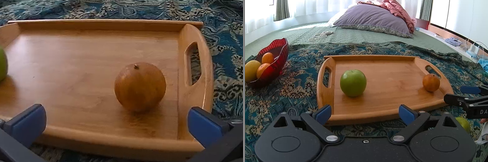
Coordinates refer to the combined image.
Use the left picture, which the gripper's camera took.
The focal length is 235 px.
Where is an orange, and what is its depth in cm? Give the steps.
Position in the image: (139, 86)
Endpoints: (114, 92), (165, 82)
Apparent size = sqrt((165 - 114)^2 + (92 - 82)^2) = 52 px
Real size: about 5.0 cm
Depth = focal length * real size / apparent size = 235 * 5.0 / 52 = 22.6 cm
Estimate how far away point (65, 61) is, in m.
0.327
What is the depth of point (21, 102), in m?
0.255
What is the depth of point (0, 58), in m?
0.277
